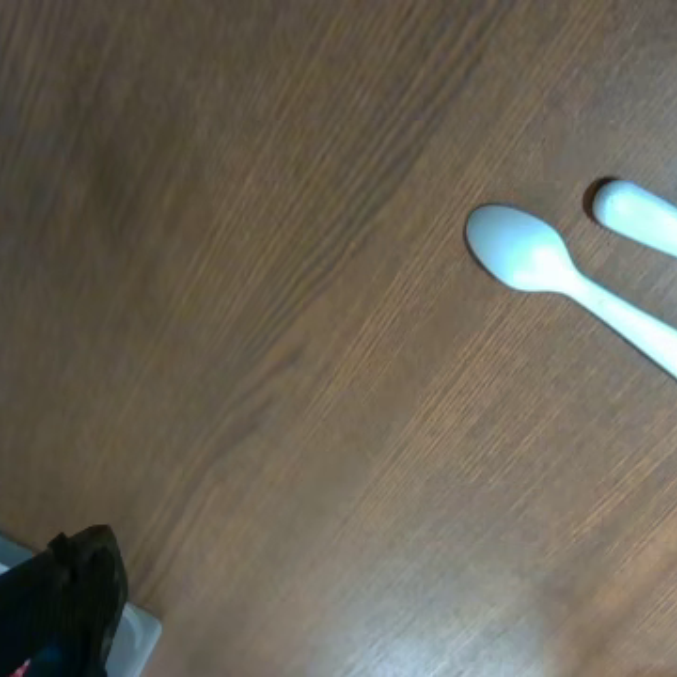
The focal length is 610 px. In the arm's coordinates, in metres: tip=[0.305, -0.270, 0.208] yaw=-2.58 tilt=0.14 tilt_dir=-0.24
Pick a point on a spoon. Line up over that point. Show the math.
Spoon: at (518, 245)
Spot straight below the gripper: (463, 266)
Offset right in the picture ≈ 0.025 m
Offset up in the picture ≈ 0.013 m
Picture right, in the arm's axes = (cos(yaw), sin(yaw)) = (cos(-2.58), sin(-2.58)) = (-0.846, -0.533)
Picture up, in the arm's axes = (-sin(yaw), cos(yaw)) = (0.533, -0.846)
Move = offset right × picture right + offset up × picture up = 0.025 × (-0.846, -0.533) + 0.013 × (0.533, -0.846) = (-0.014, -0.024) m
Target = tip + move = (0.305, -0.270) + (-0.014, -0.024) = (0.291, -0.294) m
Distance to move = √((-0.014)² + (-0.024)²) = 0.028 m
Lined up to begin with (within 0.02 m)? 0.028 ≥ 0.02, so no
